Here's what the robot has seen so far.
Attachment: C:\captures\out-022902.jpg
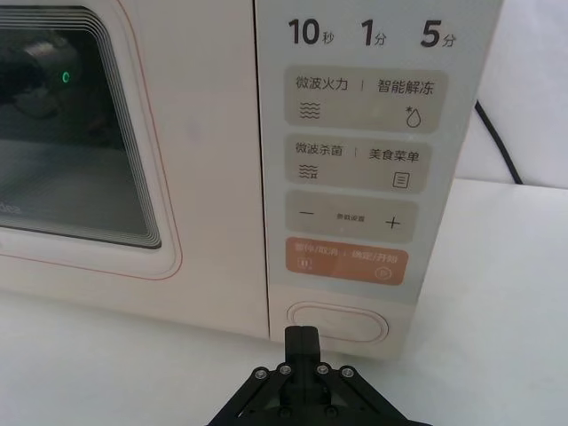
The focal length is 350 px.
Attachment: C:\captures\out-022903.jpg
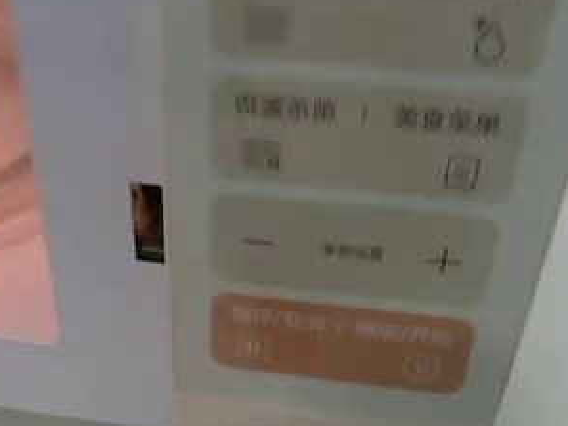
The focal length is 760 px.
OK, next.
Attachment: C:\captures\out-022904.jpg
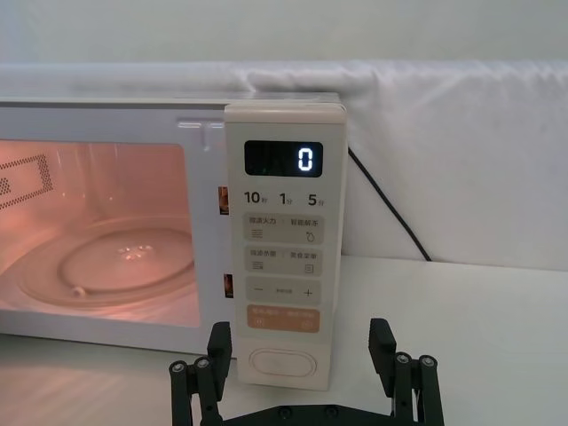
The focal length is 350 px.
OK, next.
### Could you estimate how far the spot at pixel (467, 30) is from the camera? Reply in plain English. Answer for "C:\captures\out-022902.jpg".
Depth: 10.8 cm.

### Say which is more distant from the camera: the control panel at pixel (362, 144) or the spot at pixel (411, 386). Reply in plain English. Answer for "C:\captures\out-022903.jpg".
It would be the spot at pixel (411, 386).

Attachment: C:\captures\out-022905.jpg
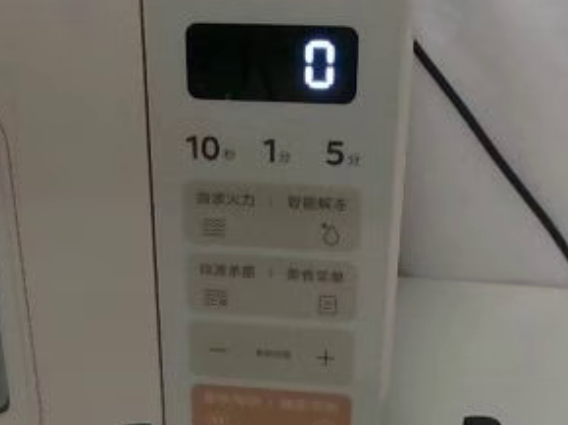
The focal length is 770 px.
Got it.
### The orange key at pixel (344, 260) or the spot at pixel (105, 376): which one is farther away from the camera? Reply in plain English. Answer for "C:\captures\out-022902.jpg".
The spot at pixel (105, 376), by depth.

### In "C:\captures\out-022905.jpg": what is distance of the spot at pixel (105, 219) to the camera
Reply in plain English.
It's roughly 25.7 cm from the lens.

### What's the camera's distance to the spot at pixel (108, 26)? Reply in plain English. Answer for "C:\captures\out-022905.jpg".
Looks like 23.1 cm.

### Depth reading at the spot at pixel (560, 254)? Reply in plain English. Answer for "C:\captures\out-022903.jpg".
About 36.4 cm.

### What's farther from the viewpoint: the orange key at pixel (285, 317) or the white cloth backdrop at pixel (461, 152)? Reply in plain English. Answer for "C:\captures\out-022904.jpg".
The white cloth backdrop is the farther one.

